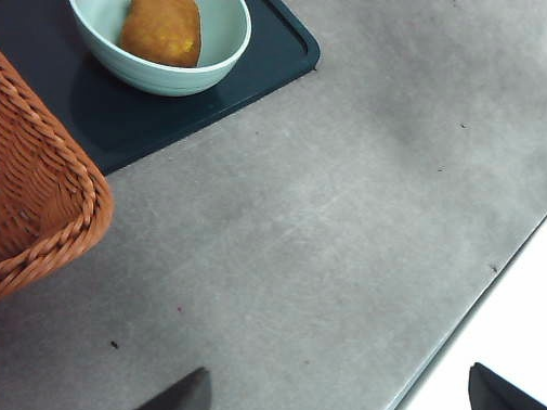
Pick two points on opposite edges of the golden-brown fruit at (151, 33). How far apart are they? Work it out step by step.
Real size ~ 5.3 cm
Edges: (121, 33), (199, 33)
Size in pixels = 199 - 121 = 78 px
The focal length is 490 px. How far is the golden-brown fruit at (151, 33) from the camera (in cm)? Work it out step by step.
Depth = focal length * real size / size in pixels = 490 * 5.3 / 78 = 33.3 cm
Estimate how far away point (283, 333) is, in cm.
34.4
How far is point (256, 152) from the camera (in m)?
0.396
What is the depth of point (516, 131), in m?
0.551
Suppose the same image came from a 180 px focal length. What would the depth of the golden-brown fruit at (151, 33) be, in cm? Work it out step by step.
Depth = focal length * real size / size in pixels = 180 * 5.3 / 78 = 12.2 cm
